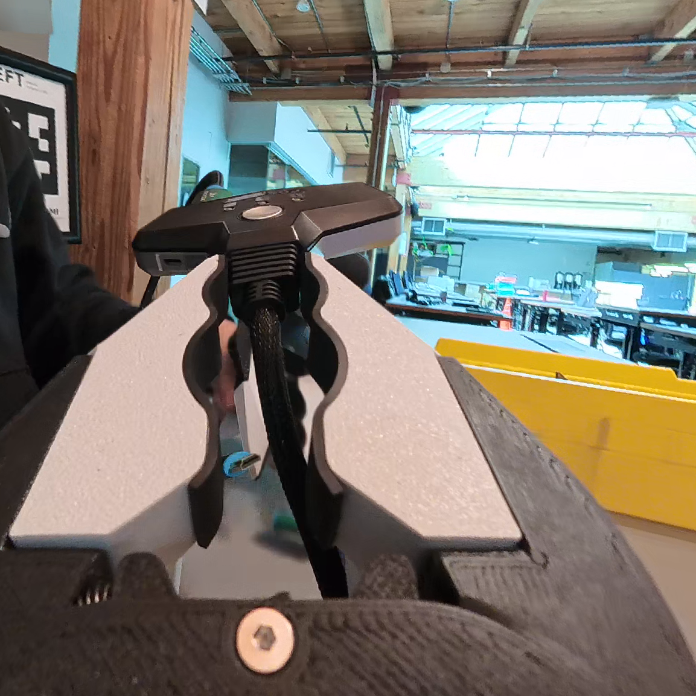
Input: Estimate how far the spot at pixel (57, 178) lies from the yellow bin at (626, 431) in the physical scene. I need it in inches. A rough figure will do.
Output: 35in
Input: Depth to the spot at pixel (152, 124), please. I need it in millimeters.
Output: 890mm
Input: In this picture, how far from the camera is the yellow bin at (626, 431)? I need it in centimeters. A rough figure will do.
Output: 43cm
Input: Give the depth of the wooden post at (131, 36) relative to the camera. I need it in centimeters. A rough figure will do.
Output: 83cm
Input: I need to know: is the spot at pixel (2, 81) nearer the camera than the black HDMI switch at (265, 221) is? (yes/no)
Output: No
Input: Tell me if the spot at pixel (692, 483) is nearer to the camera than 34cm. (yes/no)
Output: No
